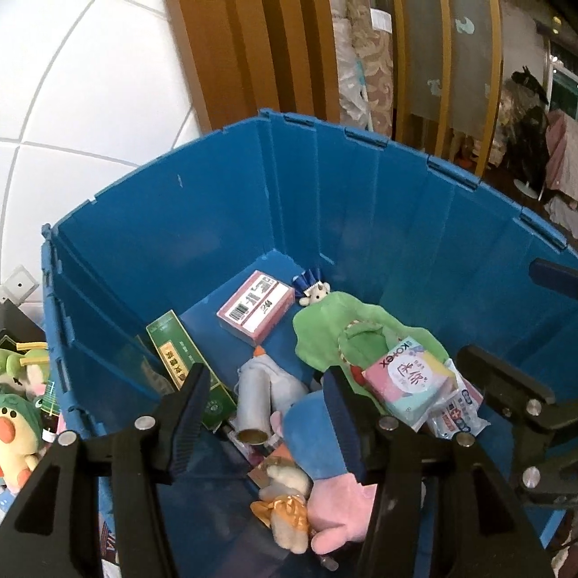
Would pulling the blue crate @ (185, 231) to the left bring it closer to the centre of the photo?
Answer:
No.
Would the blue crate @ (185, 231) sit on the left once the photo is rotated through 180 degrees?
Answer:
No.
